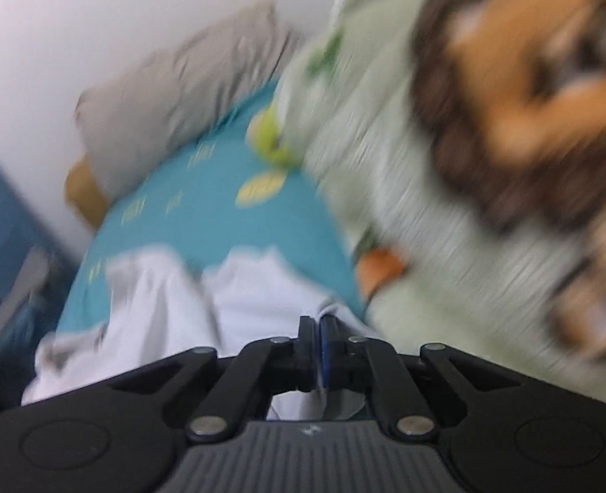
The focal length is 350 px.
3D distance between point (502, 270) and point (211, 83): 85.3 centimetres
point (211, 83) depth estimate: 79.9 centimetres
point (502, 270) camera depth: 11.7 centimetres
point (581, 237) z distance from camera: 8.5 centimetres
